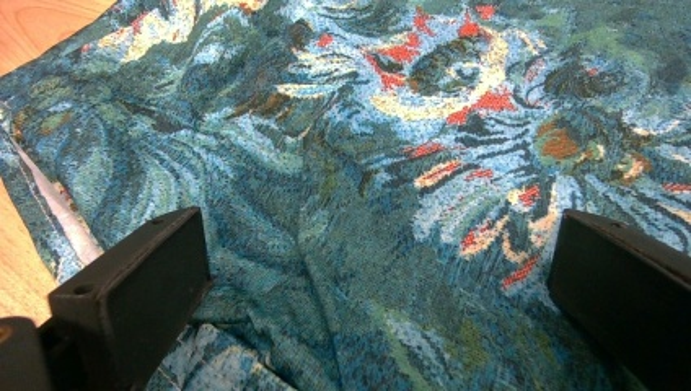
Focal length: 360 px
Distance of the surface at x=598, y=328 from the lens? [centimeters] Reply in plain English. Around 7.1cm.
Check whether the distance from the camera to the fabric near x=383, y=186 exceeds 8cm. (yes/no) Yes
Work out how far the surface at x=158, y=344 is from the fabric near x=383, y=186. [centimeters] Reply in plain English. 7.2cm
